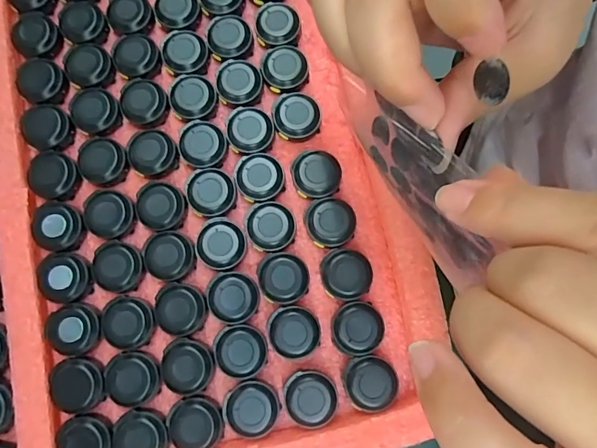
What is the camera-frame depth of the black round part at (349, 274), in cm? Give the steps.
Edge pixels: (320, 274), (373, 274)
Physical size parallel to the image plane ≈ 3.1 cm
Apparent size = 373 - 320 = 53 px
Focal length ≈ 430 px
Distance = focal length * physical size / apparent size = 430 * 3.1 / 53 = 25.2 cm
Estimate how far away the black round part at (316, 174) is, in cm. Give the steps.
Edge pixels: (291, 174), (341, 174)
Physical size parallel to the image plane ≈ 3.1 cm
Apparent size = 341 - 291 = 50 px
Distance = focal length * physical size / apparent size = 430 * 3.1 / 50 = 26.7 cm
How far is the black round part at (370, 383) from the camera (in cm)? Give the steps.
Edge pixels: (370, 355), (370, 412)
Physical size parallel to the image plane ≈ 3.2 cm
Apparent size = 412 - 355 = 57 px
Distance = focal length * physical size / apparent size = 430 * 3.2 / 57 = 24.1 cm
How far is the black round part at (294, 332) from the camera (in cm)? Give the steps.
Edge pixels: (268, 332), (320, 332)
Physical size parallel to the image plane ≈ 3.0 cm
Apparent size = 320 - 268 = 52 px
Distance = focal length * physical size / apparent size = 430 * 3.0 / 52 = 24.8 cm
